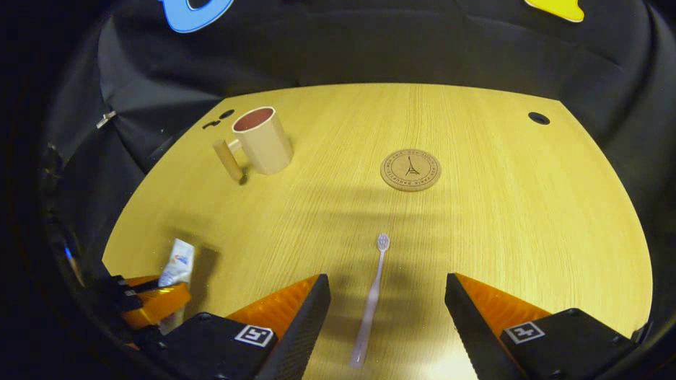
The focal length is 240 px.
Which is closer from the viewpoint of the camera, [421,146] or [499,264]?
[499,264]

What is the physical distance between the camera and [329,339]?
0.20 metres

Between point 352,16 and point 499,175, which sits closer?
point 499,175

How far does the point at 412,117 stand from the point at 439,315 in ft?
1.28

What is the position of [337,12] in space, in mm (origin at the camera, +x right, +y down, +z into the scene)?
(-24, -421, 355)

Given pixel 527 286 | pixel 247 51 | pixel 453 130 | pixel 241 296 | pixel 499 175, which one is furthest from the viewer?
pixel 247 51

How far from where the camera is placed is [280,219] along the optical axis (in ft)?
1.04

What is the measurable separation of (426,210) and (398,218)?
0.126 ft

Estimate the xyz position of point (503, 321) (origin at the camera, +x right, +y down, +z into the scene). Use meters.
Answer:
(0.071, 0.071, 0.069)

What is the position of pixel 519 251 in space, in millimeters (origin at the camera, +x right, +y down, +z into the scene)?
(212, 89, 207)

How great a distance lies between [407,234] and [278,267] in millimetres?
165

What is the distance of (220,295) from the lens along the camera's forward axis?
0.825 ft

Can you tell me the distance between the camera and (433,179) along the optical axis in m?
0.31

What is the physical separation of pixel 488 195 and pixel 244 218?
13.95 inches

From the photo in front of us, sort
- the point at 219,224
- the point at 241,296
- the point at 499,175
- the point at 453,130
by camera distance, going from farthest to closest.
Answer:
the point at 453,130
the point at 219,224
the point at 499,175
the point at 241,296

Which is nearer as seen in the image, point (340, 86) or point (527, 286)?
point (527, 286)

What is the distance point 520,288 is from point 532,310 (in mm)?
162

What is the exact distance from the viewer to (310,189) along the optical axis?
0.34 meters

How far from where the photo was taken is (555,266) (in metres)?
0.17

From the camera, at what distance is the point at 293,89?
603mm

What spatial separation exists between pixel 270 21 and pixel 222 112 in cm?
33.4

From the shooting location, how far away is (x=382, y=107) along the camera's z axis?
0.46 m

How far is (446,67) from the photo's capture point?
1.417 ft
